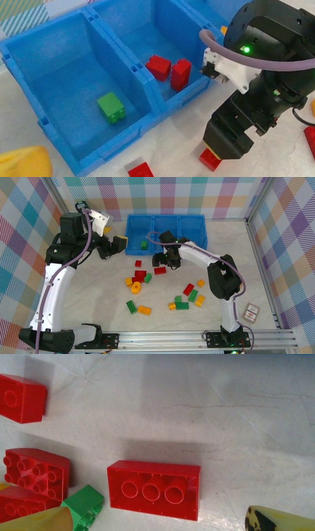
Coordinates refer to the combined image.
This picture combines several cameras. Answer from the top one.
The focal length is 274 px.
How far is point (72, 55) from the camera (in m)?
0.534
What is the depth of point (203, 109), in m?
0.516
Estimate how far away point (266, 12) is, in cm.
25.9
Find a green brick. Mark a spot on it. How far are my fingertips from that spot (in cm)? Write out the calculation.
Where the fingertips would meet: at (186, 160), depth ~ 9.3 cm
Green brick: at (112, 106), depth ~ 46.5 cm
Ahead = object depth - fingertip depth = 46.5 - 9.3 = 37.2 cm
Right of the fingertips ~ -12.4 cm
Down from the fingertips ~ 4.9 cm
Distance = sqrt(ahead**2 + right**2 + down**2) = sqrt(37.2**2 + (-12.4)**2 + 4.9**2) = 39.5 cm
